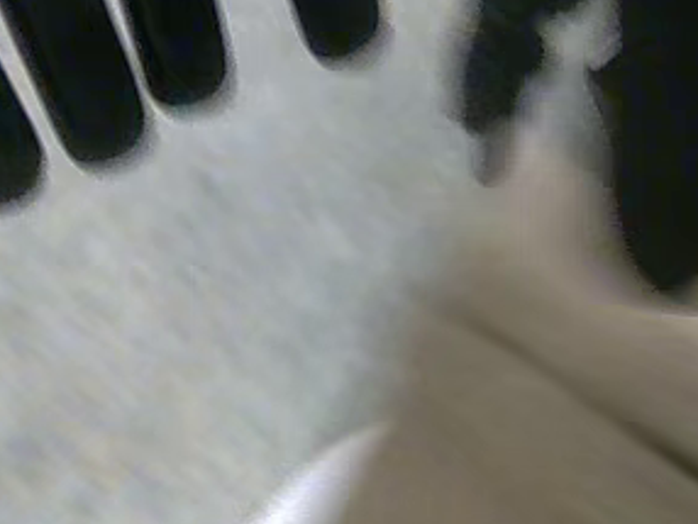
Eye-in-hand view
Which is the closer of the two, pixel (108, 271) or pixel (438, 96)?
pixel (108, 271)

depth of pixel (301, 98)
Use inches. Just the number.
42.0

What's the depth of pixel (386, 162) in this frame, in inches? Just the number.
44.8

For this image, determine the depth of pixel (194, 391). Use inches. Just the number.
32.0

For pixel (215, 500) and pixel (279, 81), whose distance to the camera is larger?
pixel (279, 81)

